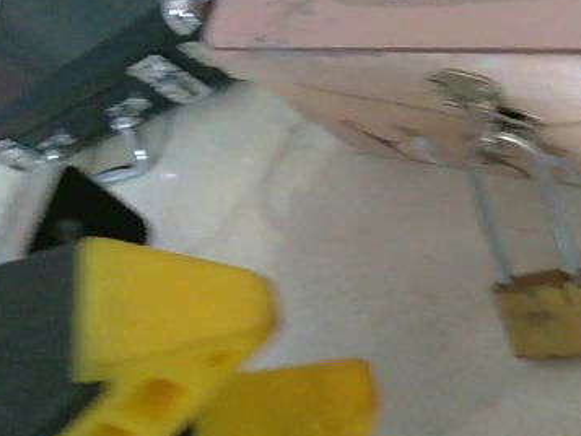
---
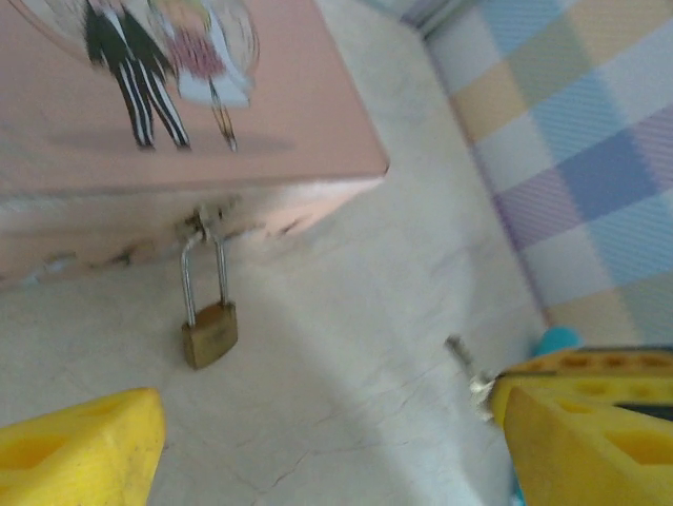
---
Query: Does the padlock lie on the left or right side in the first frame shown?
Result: Right
